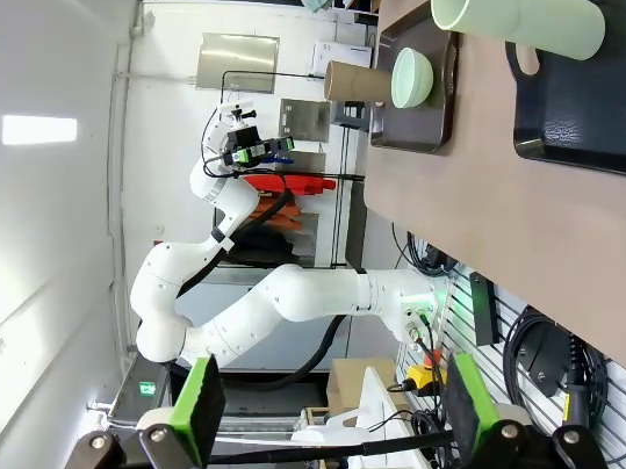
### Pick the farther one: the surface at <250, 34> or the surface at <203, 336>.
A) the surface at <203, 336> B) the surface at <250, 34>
B) the surface at <250, 34>

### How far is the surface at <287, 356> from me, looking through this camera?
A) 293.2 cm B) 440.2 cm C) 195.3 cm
B) 440.2 cm

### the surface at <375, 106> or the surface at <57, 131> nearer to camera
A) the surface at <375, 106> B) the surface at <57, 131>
A) the surface at <375, 106>

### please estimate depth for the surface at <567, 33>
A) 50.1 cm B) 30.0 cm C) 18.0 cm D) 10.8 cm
B) 30.0 cm

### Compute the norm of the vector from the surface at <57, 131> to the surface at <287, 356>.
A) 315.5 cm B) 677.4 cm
A) 315.5 cm

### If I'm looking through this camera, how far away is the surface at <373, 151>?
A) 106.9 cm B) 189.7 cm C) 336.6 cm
A) 106.9 cm

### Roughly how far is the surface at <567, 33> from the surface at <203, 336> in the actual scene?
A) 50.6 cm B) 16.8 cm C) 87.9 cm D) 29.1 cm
C) 87.9 cm

